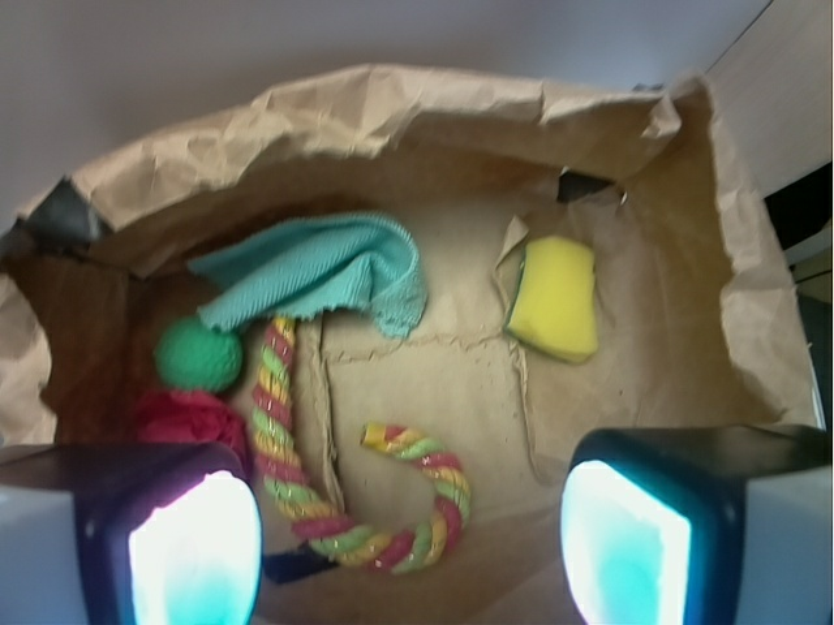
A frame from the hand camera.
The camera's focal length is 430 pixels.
If someone who confuses left with right were asked to point at the object on the left here, which would they point at, the green ball seen at (200, 356) or the green sponge seen at (557, 297)?
Answer:
the green sponge
Seen from the camera, does reaching the green sponge seen at (557, 297) from its left put the hand between the green ball seen at (200, 356) and the green sponge seen at (557, 297)?
Answer:
yes
